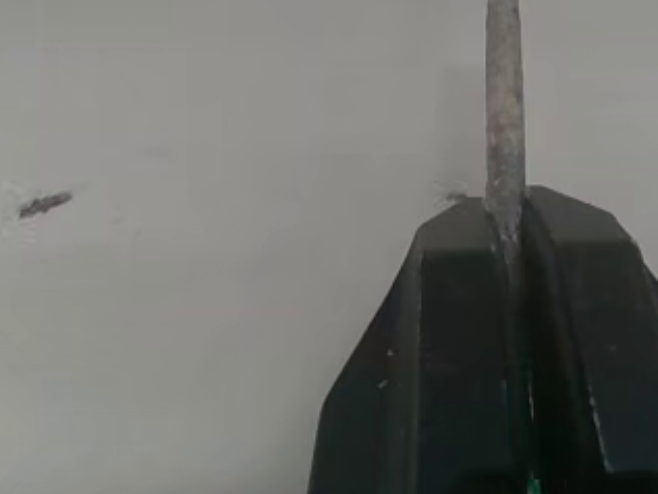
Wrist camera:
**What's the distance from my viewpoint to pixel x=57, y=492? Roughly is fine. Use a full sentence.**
From the lens, pixel x=57, y=492 is about 10cm away.

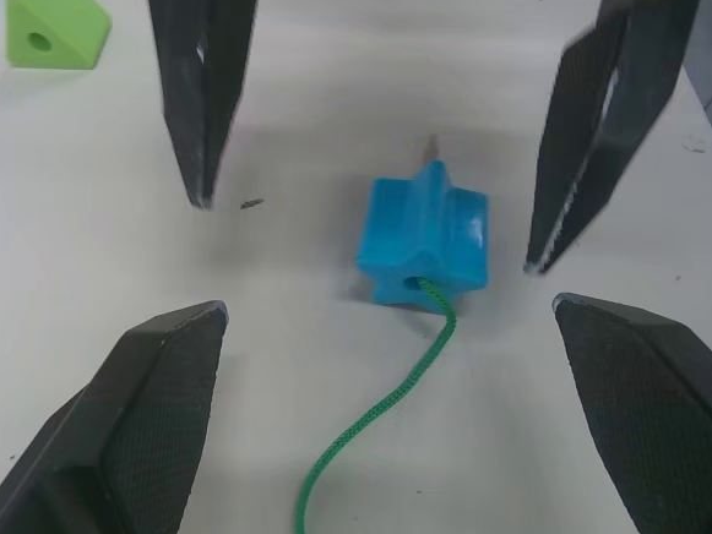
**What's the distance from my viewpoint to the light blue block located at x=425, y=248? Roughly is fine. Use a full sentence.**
From the lens, the light blue block located at x=425, y=248 is about 11cm away.

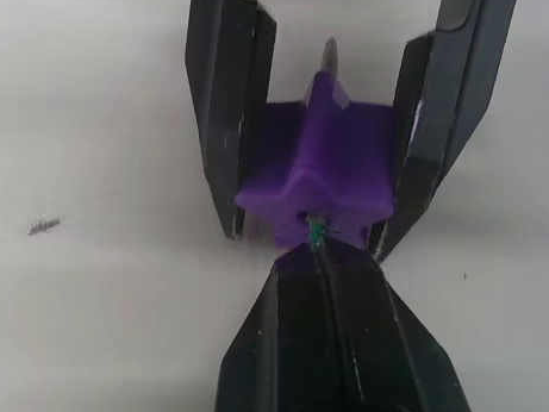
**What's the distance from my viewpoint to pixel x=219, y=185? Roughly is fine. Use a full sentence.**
From the lens, pixel x=219, y=185 is about 10cm away.

